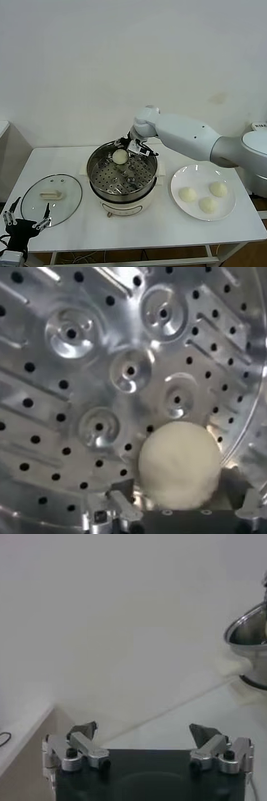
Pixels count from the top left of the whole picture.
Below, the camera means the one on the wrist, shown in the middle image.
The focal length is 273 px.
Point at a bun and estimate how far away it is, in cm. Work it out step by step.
Position in the image: (180, 466)
Opposite edges: (138, 465), (221, 465)
Span in pixels = 221 − 138 = 83 px
Physical span ≈ 7.3 cm
Depth = focal length × physical span ÷ span in pixels = 273 × 7.3 ÷ 83 = 24.0 cm
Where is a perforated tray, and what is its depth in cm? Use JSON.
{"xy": [68, 390], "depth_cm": 19.6}
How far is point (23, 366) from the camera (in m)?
0.179
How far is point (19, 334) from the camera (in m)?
0.172
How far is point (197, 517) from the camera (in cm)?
15.8
